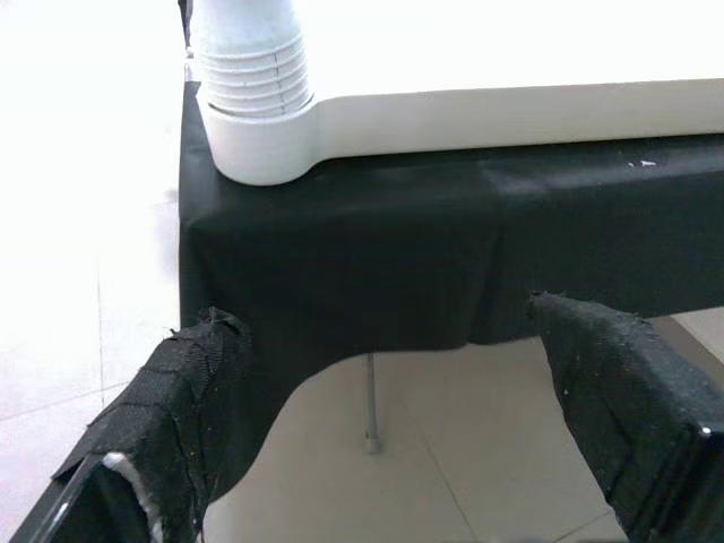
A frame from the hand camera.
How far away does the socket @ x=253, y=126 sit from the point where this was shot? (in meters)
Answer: 0.233 meters
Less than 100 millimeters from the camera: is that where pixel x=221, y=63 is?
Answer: nope
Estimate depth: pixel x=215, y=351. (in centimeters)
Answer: 8.4 centimeters
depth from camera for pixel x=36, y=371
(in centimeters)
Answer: 89.6 centimeters
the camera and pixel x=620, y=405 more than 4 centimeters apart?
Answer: yep
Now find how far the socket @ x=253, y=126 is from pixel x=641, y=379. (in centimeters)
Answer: 21.2 centimeters
